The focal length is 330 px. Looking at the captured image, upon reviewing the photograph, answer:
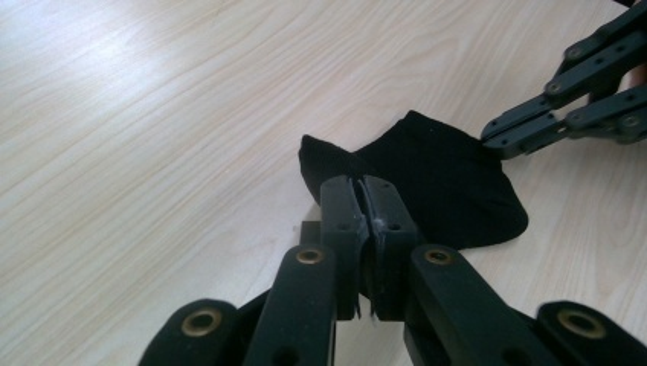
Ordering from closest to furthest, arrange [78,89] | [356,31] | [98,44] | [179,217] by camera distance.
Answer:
[179,217], [78,89], [98,44], [356,31]

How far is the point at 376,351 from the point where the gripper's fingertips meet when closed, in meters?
0.093

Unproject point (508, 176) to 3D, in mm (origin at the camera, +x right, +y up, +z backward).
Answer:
(127, 5, -226)

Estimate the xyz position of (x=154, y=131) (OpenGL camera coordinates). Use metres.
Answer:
(-0.107, 0.033, -0.209)

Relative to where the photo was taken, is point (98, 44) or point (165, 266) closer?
point (165, 266)

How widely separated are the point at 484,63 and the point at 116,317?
31.4 cm

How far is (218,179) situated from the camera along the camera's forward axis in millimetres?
199

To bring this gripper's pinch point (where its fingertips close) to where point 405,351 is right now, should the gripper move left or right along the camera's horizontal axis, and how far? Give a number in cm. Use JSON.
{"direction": "right", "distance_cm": 3.2}

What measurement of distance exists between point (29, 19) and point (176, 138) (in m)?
0.153

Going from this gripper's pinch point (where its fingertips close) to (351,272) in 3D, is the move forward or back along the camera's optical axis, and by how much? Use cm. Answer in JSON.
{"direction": "back", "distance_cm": 3.5}

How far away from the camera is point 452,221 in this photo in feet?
0.658

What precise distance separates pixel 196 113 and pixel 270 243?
10.3 centimetres

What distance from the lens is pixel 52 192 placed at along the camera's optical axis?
182 mm

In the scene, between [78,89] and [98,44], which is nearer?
[78,89]

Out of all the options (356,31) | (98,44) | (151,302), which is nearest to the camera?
(151,302)

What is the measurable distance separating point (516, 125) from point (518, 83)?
0.106m

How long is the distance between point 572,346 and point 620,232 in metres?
0.226

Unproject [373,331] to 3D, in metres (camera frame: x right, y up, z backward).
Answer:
(0.025, -0.076, -0.169)

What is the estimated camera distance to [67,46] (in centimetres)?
23.2

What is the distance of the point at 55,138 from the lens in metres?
0.198

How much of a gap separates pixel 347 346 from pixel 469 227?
10.1cm

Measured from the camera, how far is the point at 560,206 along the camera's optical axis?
0.219m

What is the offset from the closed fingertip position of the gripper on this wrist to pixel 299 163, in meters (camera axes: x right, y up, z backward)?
(-0.025, 0.020, -0.097)

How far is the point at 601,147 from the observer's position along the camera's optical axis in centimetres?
24.9

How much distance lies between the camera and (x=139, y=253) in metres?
0.173

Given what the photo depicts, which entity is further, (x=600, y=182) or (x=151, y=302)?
(x=600, y=182)

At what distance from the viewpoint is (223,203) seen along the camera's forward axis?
0.192 meters
